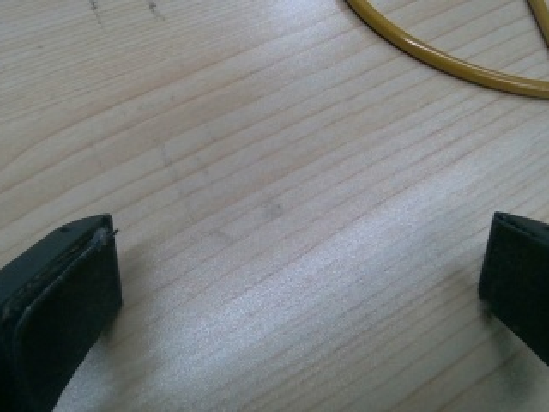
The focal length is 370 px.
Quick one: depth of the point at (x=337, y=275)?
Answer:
~13 cm
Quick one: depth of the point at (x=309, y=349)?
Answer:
~12 cm
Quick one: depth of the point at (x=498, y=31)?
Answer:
~18 cm
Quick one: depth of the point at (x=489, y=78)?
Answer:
~17 cm
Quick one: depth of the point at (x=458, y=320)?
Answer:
~13 cm
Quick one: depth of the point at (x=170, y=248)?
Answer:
~13 cm
